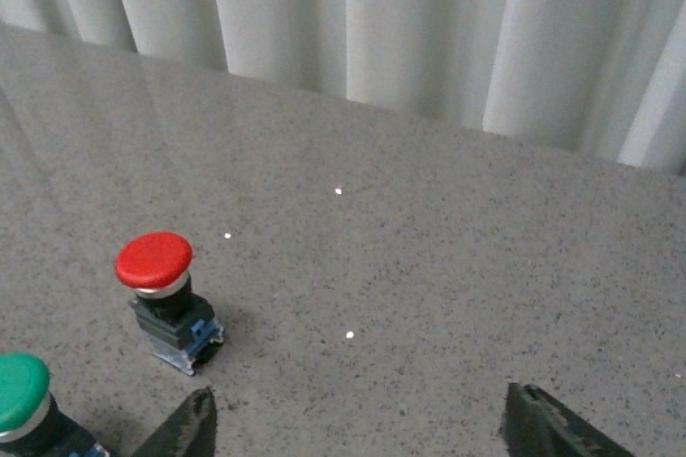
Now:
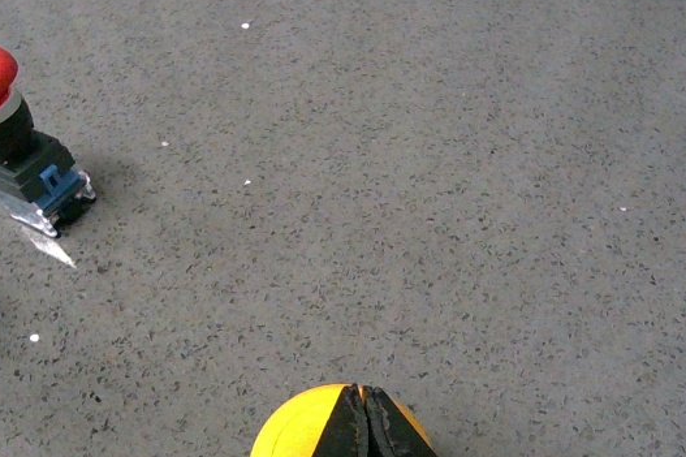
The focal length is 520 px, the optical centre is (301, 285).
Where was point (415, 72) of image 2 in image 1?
[486, 240]
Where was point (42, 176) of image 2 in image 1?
[193, 329]
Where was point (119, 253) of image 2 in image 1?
[245, 393]
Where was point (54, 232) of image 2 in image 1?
[191, 371]
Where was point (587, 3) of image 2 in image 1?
[630, 182]
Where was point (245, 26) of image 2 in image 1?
[338, 191]
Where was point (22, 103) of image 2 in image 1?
[189, 276]
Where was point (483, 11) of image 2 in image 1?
[540, 186]
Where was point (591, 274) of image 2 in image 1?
[655, 435]
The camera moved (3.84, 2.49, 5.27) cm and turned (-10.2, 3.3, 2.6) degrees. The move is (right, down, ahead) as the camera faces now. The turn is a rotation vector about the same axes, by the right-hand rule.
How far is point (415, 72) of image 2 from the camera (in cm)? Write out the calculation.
In image 1: (486, 240)
Lens distortion: small
Corrected for the turn = (486, 240) rotated by (10.2, -3.3, -2.6) degrees = (454, 138)
Shift in y = 138 - 72 = 66 px
Pixels from centre = 138 - 285 = -147 px
Depth = (focal length · move down - pixels from centre · move ahead) / shift = (520 · 2.49 - (-147) · 5.27) / 66 = (1294.8 - (-774.69)) / 66 = 2069.49 / 66 = 31.4 cm
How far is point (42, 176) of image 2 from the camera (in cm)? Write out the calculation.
In image 1: (193, 329)
Lens distortion: small
Corrected for the turn = (193, 329) rotated by (10.2, -3.3, -2.6) degrees = (161, 242)
Shift in x = 161 - 42 = 119 px
Pixels from centre = 161 - 301 = -140 px
Depth = (focal length · move right - pixels from centre · move ahead) / shift = (520 · 3.84 - (-140) · 5.27) / 119 = (1996.8 - (-737.8)) / 119 = 2734.6 / 119 = 23.0 cm
